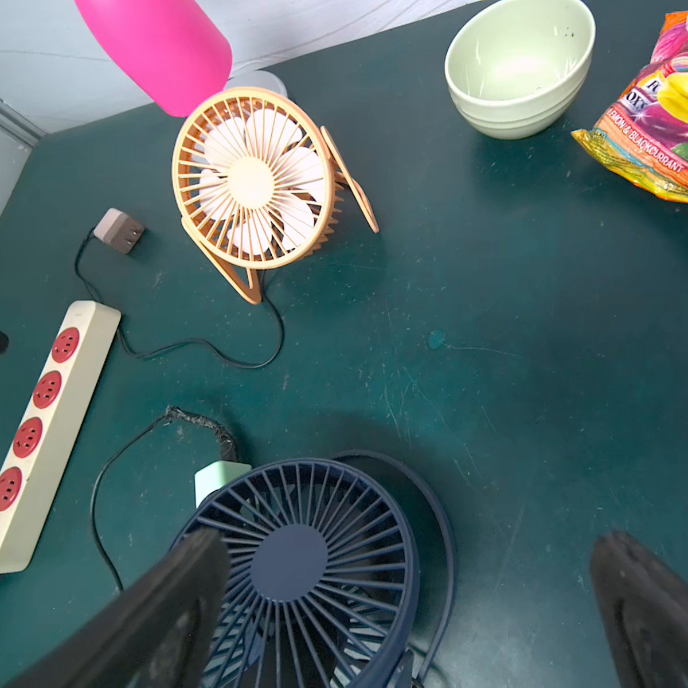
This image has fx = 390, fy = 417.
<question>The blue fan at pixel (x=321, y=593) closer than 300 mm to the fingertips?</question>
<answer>yes</answer>
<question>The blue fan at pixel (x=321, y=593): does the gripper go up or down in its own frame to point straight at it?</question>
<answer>down</answer>
